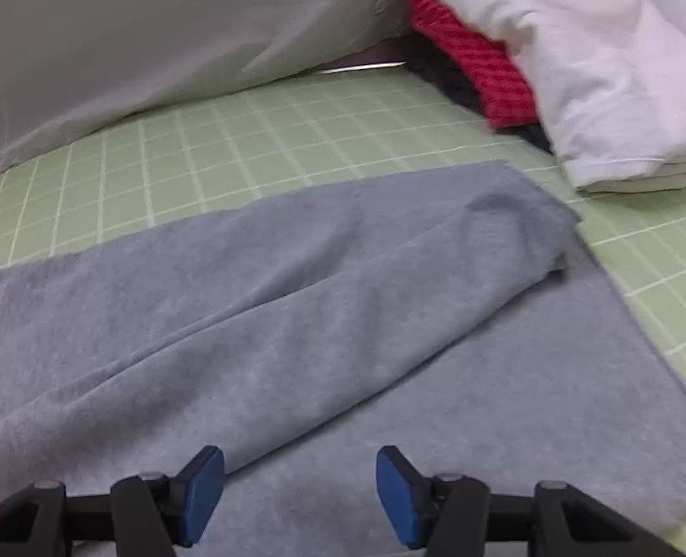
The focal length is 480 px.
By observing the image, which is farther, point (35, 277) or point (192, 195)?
point (192, 195)

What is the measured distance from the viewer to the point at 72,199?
0.339m

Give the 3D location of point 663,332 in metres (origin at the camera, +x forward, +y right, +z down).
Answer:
(0.239, 0.194, 0.025)

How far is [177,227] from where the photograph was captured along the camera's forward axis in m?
0.284

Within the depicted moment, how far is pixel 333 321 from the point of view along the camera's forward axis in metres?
0.225

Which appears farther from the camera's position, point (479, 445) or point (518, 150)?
point (518, 150)

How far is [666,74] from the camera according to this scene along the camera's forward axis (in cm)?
34.8

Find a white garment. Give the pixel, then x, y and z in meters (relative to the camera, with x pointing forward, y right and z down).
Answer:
(583, 61), at (0.320, 0.193, -0.179)

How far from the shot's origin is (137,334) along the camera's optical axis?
0.226 m

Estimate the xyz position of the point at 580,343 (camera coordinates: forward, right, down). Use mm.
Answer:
(217, 120, 29)

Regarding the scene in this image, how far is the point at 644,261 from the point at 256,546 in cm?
29.9

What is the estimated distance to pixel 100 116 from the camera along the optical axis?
0.434 m

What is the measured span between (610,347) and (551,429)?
66 millimetres

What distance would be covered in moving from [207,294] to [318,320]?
6.6cm

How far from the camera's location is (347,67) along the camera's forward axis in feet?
1.739

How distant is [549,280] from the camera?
257 mm

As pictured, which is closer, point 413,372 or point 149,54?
point 413,372

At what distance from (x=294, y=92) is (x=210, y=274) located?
304 millimetres
